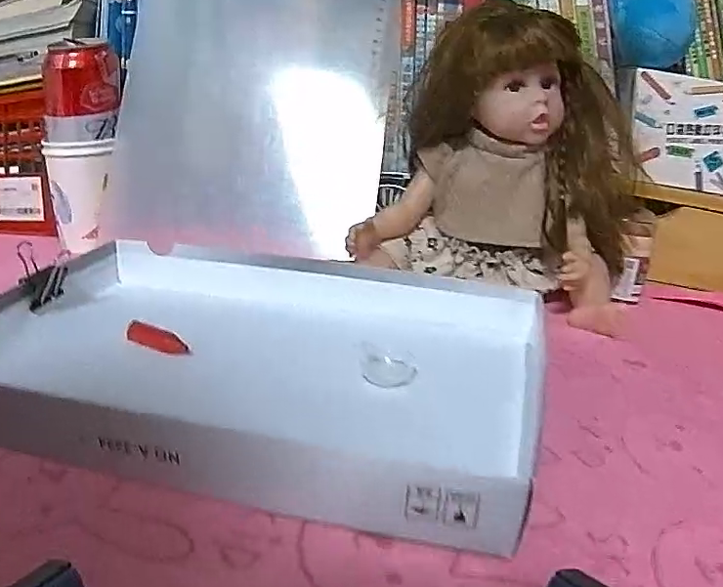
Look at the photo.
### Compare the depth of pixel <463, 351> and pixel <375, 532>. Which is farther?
pixel <463, 351>

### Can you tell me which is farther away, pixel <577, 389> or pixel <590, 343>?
pixel <590, 343>

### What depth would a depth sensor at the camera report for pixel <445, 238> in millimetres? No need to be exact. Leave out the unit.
576

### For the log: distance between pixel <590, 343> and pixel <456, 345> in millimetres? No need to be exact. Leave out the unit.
104

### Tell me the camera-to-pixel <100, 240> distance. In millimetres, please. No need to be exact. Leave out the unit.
571

